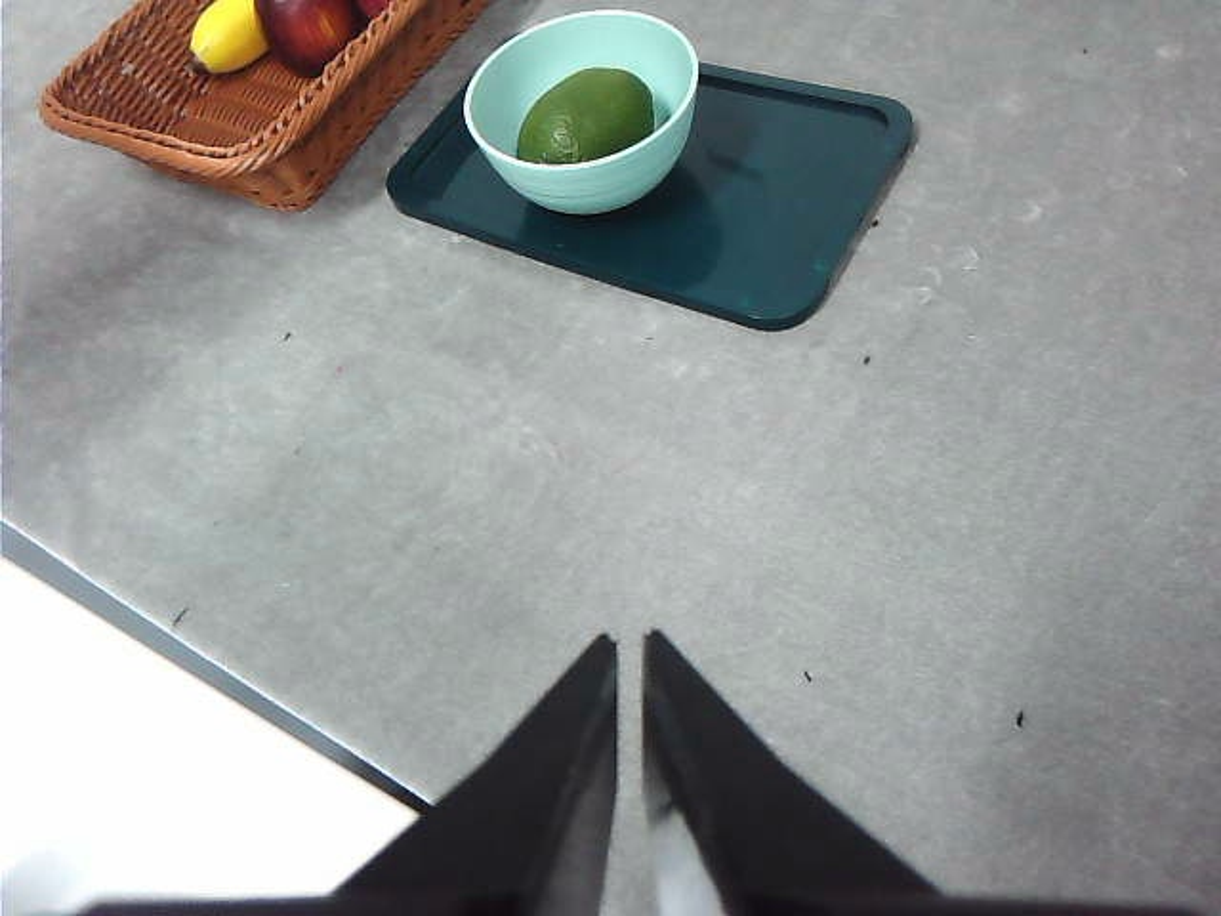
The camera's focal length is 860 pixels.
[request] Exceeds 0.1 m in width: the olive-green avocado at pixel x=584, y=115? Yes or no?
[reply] no
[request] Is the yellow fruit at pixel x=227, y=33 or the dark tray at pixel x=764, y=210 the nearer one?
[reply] dark tray
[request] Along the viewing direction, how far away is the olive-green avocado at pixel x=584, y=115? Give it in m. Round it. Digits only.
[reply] 0.43
